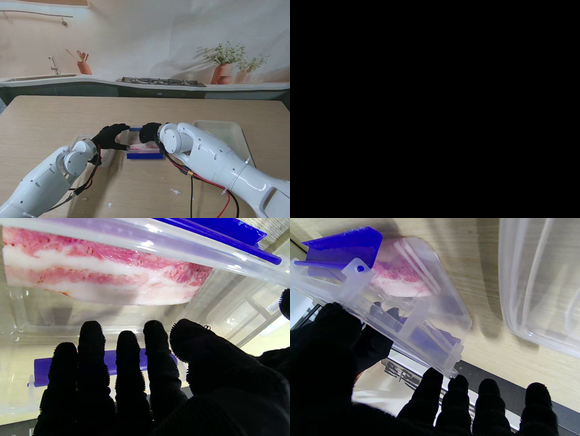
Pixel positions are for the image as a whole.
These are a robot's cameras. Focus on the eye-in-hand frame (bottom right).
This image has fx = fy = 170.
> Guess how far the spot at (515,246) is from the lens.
roughly 0.077 m
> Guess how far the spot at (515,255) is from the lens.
roughly 0.081 m
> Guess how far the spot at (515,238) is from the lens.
roughly 0.074 m
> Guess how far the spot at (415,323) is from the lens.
roughly 0.104 m
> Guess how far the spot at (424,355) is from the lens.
roughly 0.111 m
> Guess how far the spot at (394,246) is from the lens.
roughly 0.115 m
